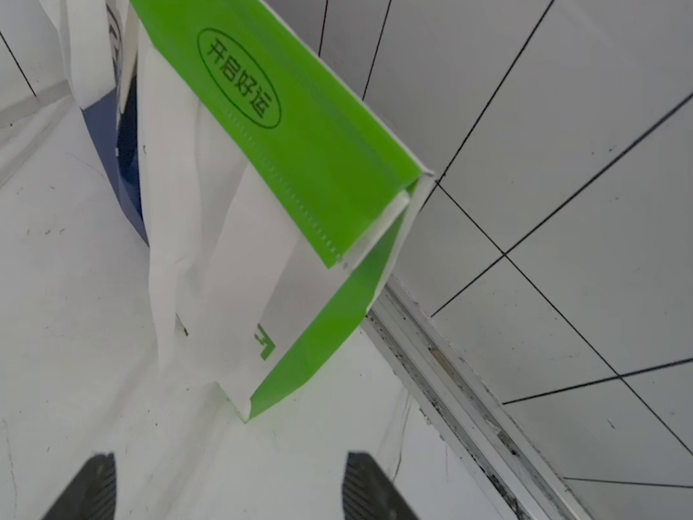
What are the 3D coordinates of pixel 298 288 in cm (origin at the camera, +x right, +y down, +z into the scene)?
(-1.6, 0.8, 13.4)

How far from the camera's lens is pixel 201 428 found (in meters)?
0.31

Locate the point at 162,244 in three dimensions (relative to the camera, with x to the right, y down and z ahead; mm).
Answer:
(-78, -6, 170)

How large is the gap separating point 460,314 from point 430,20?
0.672 feet

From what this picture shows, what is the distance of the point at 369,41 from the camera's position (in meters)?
0.30

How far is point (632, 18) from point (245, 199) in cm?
15.1

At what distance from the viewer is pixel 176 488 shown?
296 millimetres

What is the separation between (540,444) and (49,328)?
0.39 metres

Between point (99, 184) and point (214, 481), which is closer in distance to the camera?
point (214, 481)

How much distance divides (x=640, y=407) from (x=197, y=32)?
282 mm

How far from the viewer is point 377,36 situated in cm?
28.8

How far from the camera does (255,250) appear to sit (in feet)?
0.46

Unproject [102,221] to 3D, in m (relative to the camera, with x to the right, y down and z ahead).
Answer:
(-0.225, -0.032, 0.360)

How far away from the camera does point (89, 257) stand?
0.34 meters

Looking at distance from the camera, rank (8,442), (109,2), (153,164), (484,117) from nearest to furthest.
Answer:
1. (153,164)
2. (109,2)
3. (484,117)
4. (8,442)

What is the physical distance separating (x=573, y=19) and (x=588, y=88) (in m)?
0.03

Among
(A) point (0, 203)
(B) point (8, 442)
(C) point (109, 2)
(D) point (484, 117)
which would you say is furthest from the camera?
(A) point (0, 203)

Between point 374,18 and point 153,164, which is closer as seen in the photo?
point 153,164

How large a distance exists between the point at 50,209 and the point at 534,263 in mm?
387

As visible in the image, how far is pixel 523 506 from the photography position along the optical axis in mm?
352

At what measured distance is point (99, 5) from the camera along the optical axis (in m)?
0.18

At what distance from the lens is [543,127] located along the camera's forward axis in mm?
230

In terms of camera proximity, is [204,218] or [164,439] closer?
[204,218]
